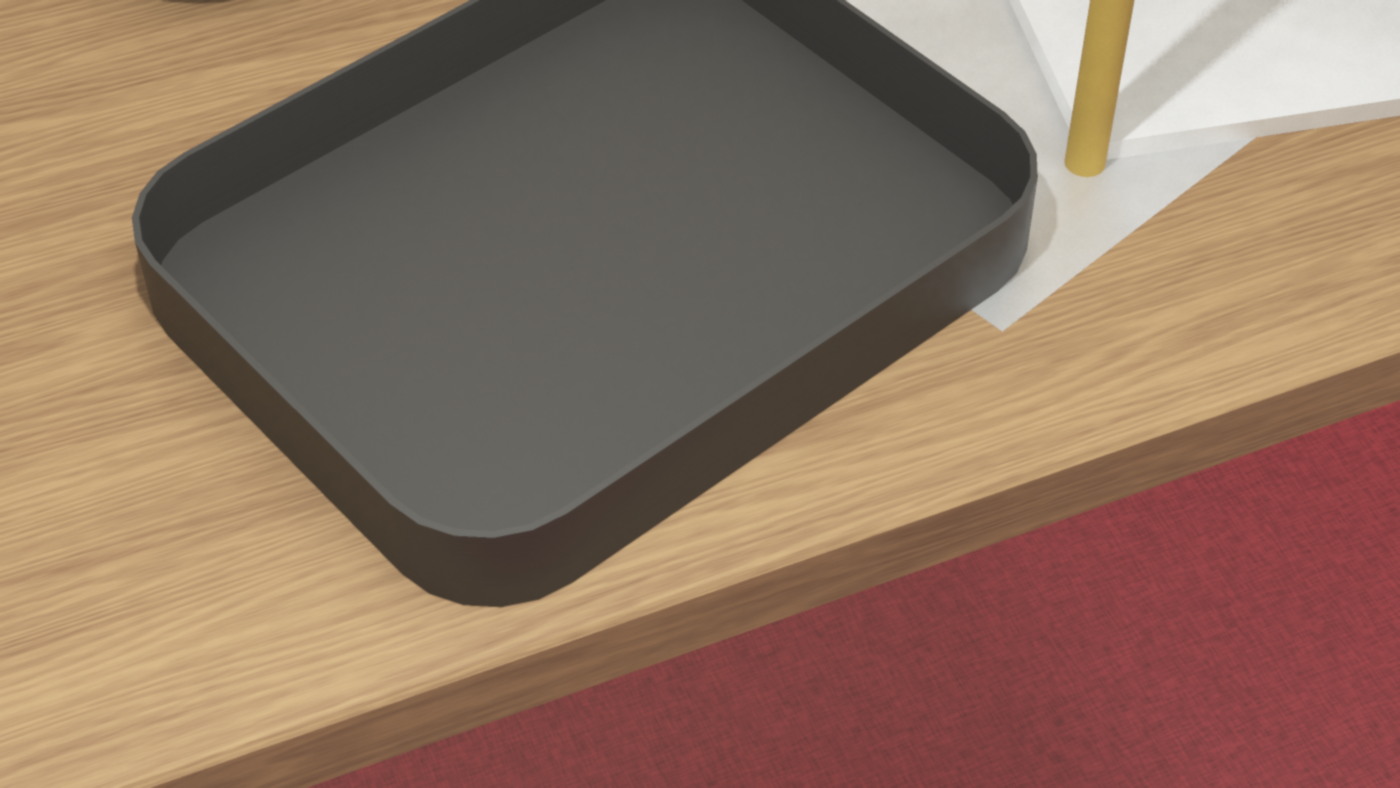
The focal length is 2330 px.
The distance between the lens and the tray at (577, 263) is 74.5 centimeters.
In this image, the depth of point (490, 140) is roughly 78.3 centimeters.
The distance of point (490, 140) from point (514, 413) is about 12.1 centimeters.
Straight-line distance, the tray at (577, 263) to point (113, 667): 19.6 centimeters.
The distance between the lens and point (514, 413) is 70.4 centimeters.
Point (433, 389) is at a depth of 71.0 centimeters.
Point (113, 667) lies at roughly 64.7 centimeters from the camera.
